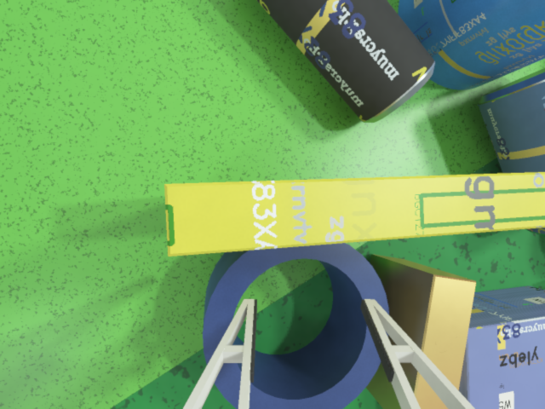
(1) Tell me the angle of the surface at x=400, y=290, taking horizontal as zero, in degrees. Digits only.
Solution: 90
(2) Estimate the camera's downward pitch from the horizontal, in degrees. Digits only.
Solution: 79
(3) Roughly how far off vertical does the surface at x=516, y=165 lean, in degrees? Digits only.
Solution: 9
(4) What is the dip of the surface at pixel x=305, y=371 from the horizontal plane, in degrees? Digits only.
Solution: 90
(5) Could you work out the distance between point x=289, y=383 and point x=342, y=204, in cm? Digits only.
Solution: 13.5
